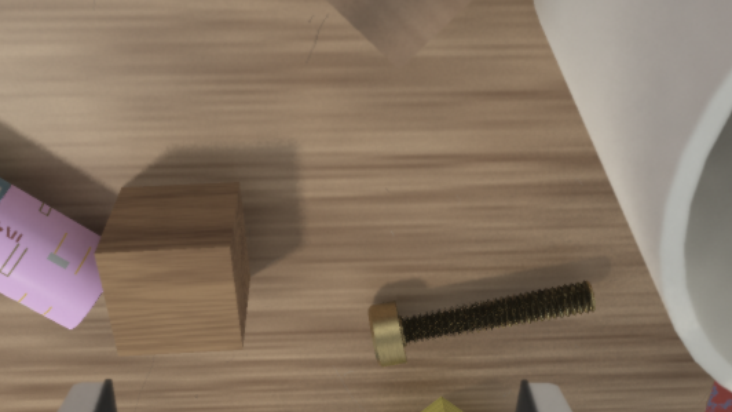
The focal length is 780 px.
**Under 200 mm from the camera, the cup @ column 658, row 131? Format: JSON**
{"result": true}

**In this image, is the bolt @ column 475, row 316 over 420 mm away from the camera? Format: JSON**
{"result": false}

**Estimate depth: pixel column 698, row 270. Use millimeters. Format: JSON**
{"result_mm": 133}

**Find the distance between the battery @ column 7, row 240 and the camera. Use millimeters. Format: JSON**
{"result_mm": 197}

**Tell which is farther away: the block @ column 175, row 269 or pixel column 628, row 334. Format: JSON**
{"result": "pixel column 628, row 334"}

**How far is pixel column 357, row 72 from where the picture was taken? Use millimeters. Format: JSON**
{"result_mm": 205}

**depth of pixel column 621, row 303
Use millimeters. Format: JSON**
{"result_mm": 250}

